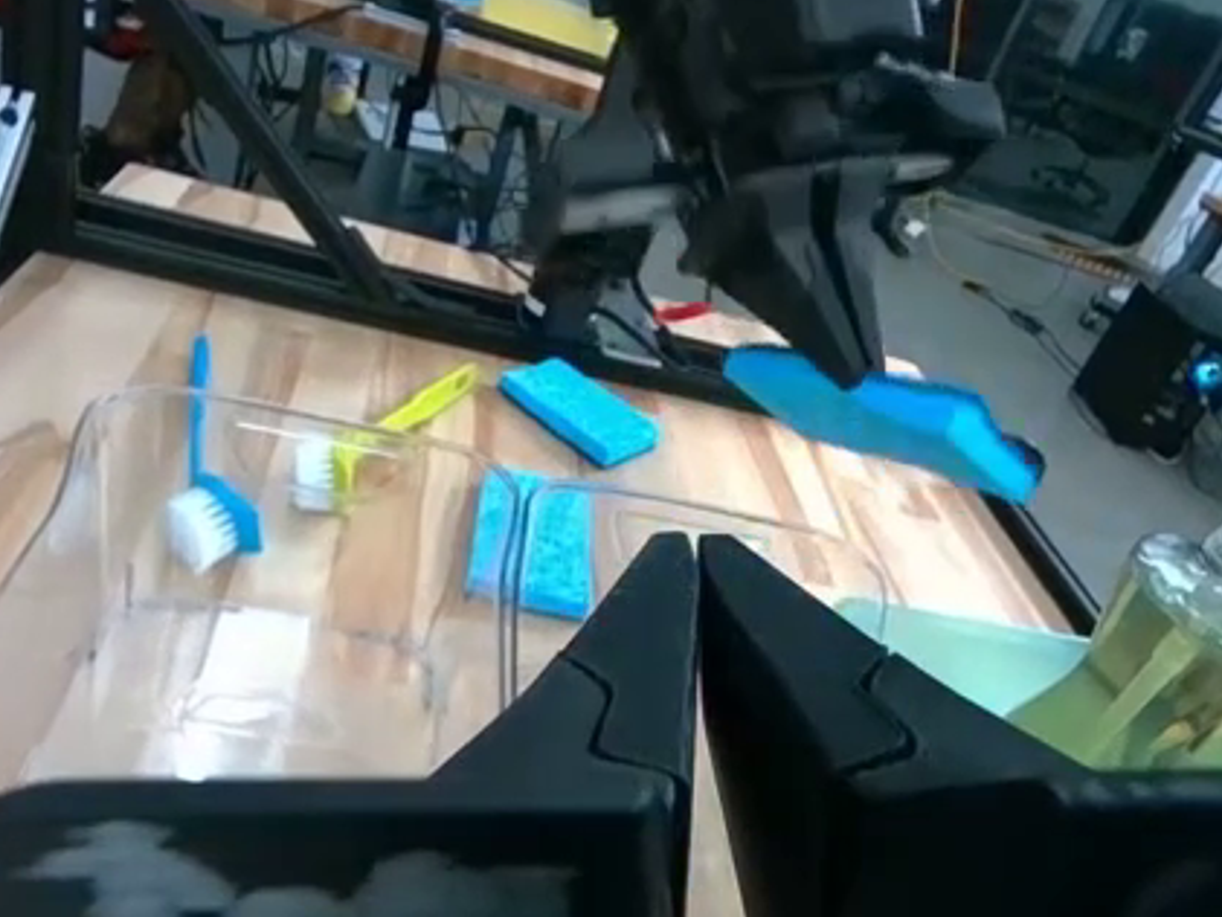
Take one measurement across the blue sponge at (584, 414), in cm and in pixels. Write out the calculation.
Real size ≈ 11.0 cm
Endpoints: (515, 369), (641, 452)
Apparent size = √((641 - 515)² + (452 - 369)²) = 151 px
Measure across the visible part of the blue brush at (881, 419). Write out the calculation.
Real size ≈ 2.9 cm
Endpoints: (871, 453), (895, 379)
Apparent size = √((895 - 871)² + (453 - 379)²) = 78 px
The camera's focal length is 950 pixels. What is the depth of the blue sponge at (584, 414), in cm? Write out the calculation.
Distance from the camera = focal length · real size / apparent size = 950 · 11.0 / 151 = 69.2 cm
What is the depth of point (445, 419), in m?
0.621
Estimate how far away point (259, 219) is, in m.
0.757
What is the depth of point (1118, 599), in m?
0.342
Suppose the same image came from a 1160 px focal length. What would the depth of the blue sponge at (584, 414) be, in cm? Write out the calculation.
Distance from the camera = focal length · real size / apparent size = 1160 · 11.0 / 151 = 84.5 cm
